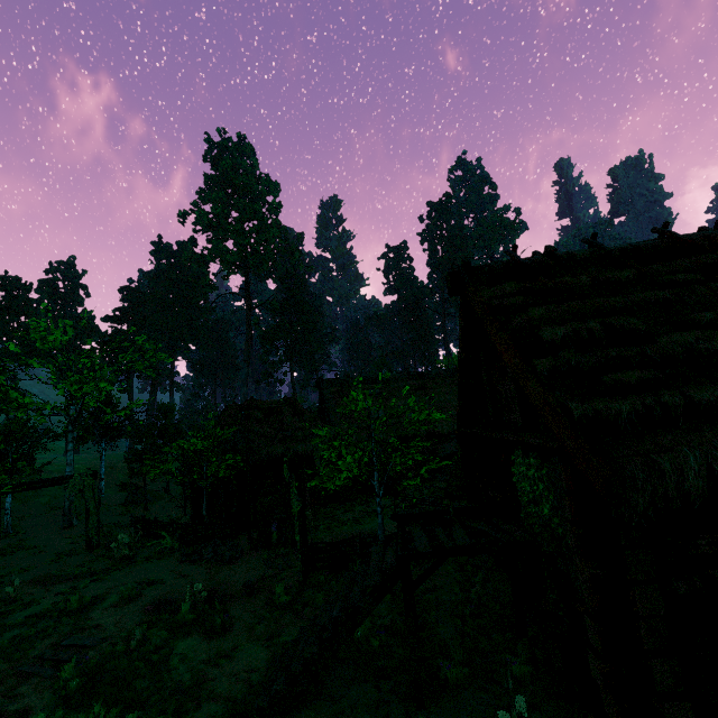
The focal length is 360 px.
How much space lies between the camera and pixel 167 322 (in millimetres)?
60750

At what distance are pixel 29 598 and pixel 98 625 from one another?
195 inches

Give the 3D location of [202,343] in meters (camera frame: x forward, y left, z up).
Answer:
(59.56, 25.97, 2.51)

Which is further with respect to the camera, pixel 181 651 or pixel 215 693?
pixel 181 651

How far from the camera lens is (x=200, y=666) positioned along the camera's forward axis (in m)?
7.07

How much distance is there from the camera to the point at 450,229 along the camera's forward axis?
66.5 m

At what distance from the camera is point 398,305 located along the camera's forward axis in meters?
69.7

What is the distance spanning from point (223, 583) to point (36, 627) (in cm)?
465

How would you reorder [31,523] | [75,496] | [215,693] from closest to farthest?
[215,693] → [75,496] → [31,523]

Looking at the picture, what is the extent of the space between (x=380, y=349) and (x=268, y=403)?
1914 inches

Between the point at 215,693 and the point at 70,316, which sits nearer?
the point at 215,693

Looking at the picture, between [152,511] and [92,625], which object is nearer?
[92,625]

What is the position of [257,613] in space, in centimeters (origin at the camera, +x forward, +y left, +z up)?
(914, 259, -647)

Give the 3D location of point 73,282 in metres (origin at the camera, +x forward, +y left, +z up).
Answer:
(56.75, 45.13, 12.15)

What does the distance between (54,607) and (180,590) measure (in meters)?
3.67

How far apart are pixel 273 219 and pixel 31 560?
52240mm

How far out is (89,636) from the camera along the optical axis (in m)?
8.63

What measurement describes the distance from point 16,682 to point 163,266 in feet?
214

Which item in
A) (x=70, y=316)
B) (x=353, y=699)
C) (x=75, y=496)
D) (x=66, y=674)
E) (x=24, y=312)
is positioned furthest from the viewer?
(x=70, y=316)

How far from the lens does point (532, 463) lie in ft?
20.0

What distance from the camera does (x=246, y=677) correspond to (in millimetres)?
6543

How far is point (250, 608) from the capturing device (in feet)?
30.9

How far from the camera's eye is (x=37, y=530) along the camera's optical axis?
22.6m
